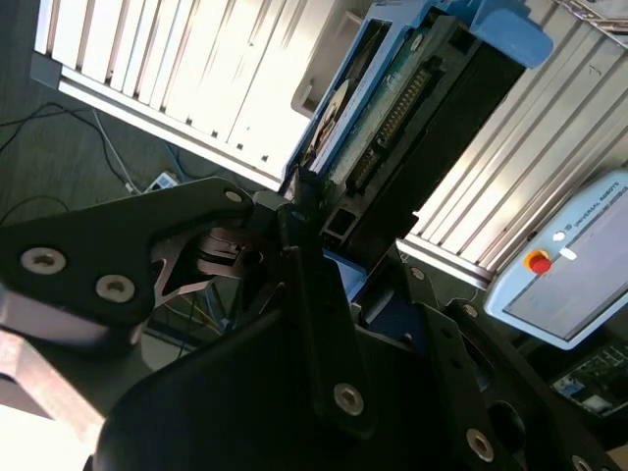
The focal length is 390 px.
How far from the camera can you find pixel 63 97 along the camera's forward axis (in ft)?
4.54

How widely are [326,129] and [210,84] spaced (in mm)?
401

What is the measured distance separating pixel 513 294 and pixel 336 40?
1.596ft

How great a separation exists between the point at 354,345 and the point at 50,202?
73.25 inches

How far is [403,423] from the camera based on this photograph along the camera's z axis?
0.08m

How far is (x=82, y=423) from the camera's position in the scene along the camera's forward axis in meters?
0.06

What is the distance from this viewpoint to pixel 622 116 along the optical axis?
1.762 feet

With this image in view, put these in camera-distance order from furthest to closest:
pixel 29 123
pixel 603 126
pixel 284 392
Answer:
pixel 29 123, pixel 603 126, pixel 284 392

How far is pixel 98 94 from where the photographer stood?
54.7 centimetres

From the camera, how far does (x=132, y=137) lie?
4.744ft

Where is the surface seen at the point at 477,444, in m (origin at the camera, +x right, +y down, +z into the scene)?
(0.031, 0.040, 0.072)

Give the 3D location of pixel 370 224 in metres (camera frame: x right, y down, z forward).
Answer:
(0.018, -0.003, 0.125)

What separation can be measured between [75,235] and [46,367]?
2.5 cm

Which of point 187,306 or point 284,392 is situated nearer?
point 284,392

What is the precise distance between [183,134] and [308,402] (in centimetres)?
56.7

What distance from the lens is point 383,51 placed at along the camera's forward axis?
0.14m

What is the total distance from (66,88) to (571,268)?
0.81m

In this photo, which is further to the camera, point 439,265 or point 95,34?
point 439,265

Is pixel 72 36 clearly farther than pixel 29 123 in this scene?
No

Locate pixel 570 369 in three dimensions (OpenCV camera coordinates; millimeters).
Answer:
(1175, 623, 1749)

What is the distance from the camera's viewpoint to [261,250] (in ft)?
0.39

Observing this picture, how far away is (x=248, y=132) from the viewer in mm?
569

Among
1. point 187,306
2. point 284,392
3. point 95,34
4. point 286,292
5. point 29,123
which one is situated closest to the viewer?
point 284,392
